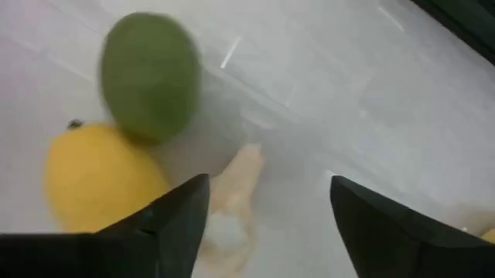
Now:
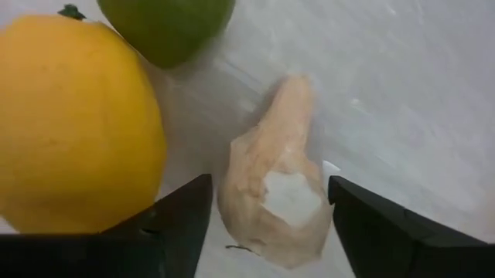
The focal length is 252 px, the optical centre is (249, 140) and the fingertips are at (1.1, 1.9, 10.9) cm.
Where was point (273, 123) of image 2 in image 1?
[225, 178]
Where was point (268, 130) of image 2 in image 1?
[222, 183]
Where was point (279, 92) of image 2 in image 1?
[234, 157]
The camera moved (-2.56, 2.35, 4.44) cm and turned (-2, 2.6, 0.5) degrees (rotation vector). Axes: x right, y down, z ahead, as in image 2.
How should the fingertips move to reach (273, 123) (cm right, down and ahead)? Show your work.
In image 1: (225, 178)
Lens distortion: small
Without the rotation = (225, 178) rotated by (2, -2.6, -0.5) degrees = (214, 169)
Parallax in x = 214 - 273 = -59 px
Pixels from centre = 214 - 249 = -35 px
Depth = (focal length * move right - pixels from centre * move ahead) / parallax = (252 * (-2.56) - (-35) * 4.44) / (-59) = (-645.12 - (-155.4)) / (-59) = -489.72 / (-59) = 8.3 cm
Right of the camera = (x - centre x) * depth / focal length = (273 - 249) * 8.3 / 252 = 0.8 cm
Down from the camera = (y - centre y) * depth / focal length = (123 - 140) * 8.3 / 252 = -0.6 cm
From the fingertips = (right, down, depth) - fingertips = (0.8, -0.6, 8.3) - (1.1, 1.9, 10.9) = (-0.3, -2.5, -2.6) cm
Between the fingers? no
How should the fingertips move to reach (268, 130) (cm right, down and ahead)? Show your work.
In image 1: (222, 183)
Lens distortion: small
Without the rotation = (222, 183) rotated by (2, -2.6, -0.5) degrees = (211, 175)
Parallax in x = 211 - 268 = -57 px
Pixels from centre = 211 - 249 = -38 px
Depth = (focal length * move right - pixels from centre * move ahead) / parallax = (252 * (-2.56) - (-38) * 4.44) / (-57) = (-645.12 - (-168.72)) / (-57) = -476.4 / (-57) = 8.4 cm
Right of the camera = (x - centre x) * depth / focal length = (268 - 249) * 8.4 / 252 = 0.6 cm
Down from the camera = (y - centre y) * depth / focal length = (130 - 140) * 8.4 / 252 = -0.3 cm
From the fingertips = (right, down, depth) - fingertips = (0.6, -0.3, 8.4) - (1.1, 1.9, 10.9) = (-0.5, -2.2, -2.5) cm
Between the fingers? no
